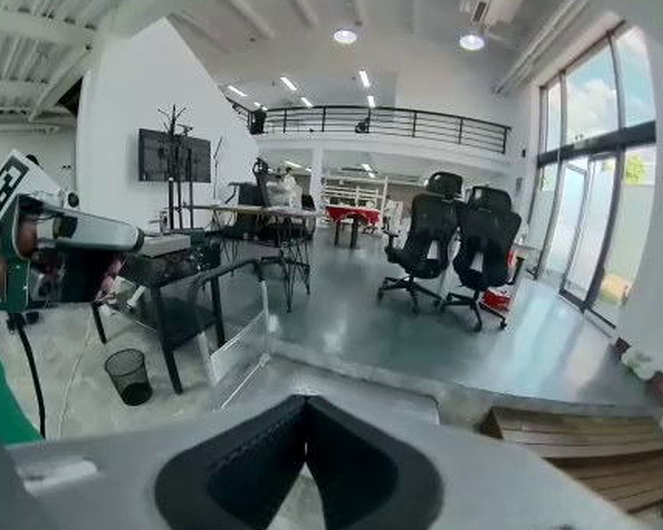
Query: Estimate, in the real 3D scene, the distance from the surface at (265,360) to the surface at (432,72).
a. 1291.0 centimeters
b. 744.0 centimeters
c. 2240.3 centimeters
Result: b.
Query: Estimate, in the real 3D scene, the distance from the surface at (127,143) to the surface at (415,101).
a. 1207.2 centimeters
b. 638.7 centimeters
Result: b.
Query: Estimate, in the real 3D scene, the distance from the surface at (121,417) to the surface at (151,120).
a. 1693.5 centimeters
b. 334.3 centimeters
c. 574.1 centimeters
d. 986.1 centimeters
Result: b.
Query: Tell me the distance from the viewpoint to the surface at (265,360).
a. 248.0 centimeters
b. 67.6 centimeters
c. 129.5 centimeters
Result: c.
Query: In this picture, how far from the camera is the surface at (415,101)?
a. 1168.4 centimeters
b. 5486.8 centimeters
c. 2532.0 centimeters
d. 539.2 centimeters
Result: d.
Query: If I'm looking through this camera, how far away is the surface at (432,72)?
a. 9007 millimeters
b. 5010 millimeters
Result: b.
